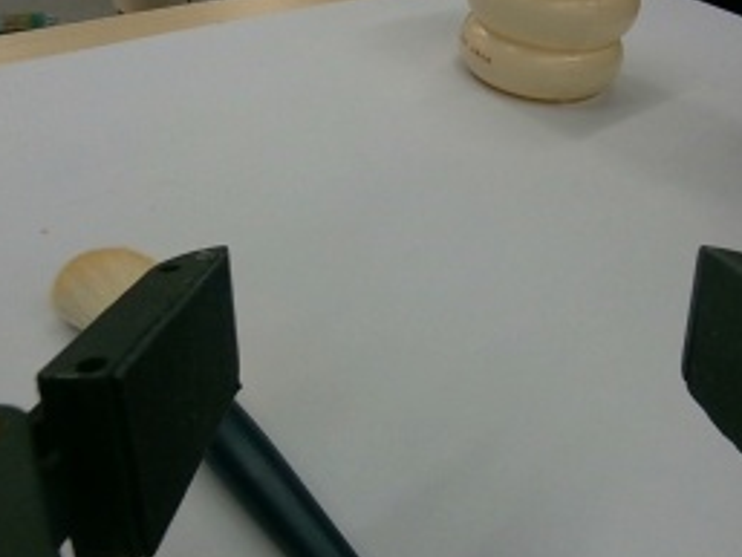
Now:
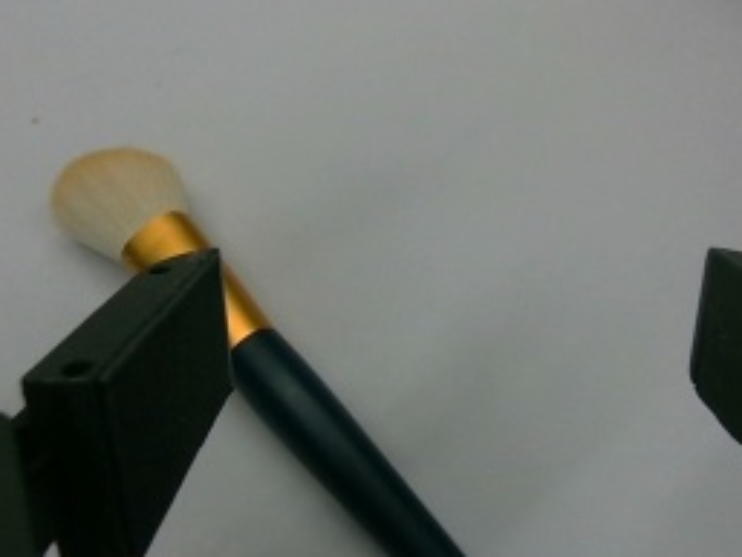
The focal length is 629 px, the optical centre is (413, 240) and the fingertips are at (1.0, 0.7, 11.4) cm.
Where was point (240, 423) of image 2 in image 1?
[208, 495]
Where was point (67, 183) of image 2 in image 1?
[69, 274]
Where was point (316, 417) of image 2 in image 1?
[280, 493]
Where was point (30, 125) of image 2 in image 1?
[38, 235]
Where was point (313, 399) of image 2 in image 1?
[278, 478]
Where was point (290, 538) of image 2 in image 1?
out of view
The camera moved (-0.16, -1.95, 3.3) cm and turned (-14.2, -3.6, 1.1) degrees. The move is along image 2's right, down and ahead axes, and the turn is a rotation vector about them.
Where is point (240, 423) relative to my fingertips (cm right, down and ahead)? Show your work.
Match in image 1: (208, 495)
Lens distortion: small
Without the rotation = (208, 495) rotated by (14.2, 3.6, -1.1) degrees = (266, 327)
Shift in y = 327 - 423 = -96 px
Pixels from centre = 327 - 240 = 87 px
Depth = (focal length · move down - pixels from centre · move ahead) / shift = (629 · (-1.95) - 87 · 3.3) / (-96) = (-1226.55 - 287.1) / (-96) = -1513.65 / (-96) = 15.8 cm
Right of the camera = (x - centre x) · depth / focal length = (240 - 413) · 15.8 / 629 = -4.3 cm
Down from the camera = (y - centre y) · depth / focal length = (423 - 240) · 15.8 / 629 = 4.6 cm
Offset = (right, down, depth) - fingertips = (-4.3, 4.6, 15.8) - (1.0, 0.7, 11.4) = (-5.3, 3.9, 4.4) cm
Would closing now pinch that exact spot? no
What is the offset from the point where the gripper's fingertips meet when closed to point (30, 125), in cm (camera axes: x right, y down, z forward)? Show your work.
Match in image 1: (38, 235)
Lens distortion: small
Without the rotation = (38, 235) rotated by (14.2, 3.6, -1.1) degrees = (78, 85)
Shift in x = 78 - 30 = 48 px
Pixels from centre = 78 - 413 = -335 px
Depth = (focal length · move right - pixels from centre · move ahead) / shift = (629 · (-0.16) - (-335) · 3.3) / 48 = (-100.64 - (-1105.5)) / 48 = 1004.86 / 48 = 20.9 cm
Right of the camera = (x - centre x) · depth / focal length = (30 - 413) · 20.9 / 629 = -12.7 cm
Down from the camera = (y - centre y) · depth / focal length = (125 - 240) · 20.9 / 629 = -3.8 cm
Offset = (right, down, depth) - fingertips = (-12.7, -3.8, 20.9) - (1.0, 0.7, 11.4) = (-13.7, -4.5, 9.5) cm
Would closing now pinch that exact spot? no
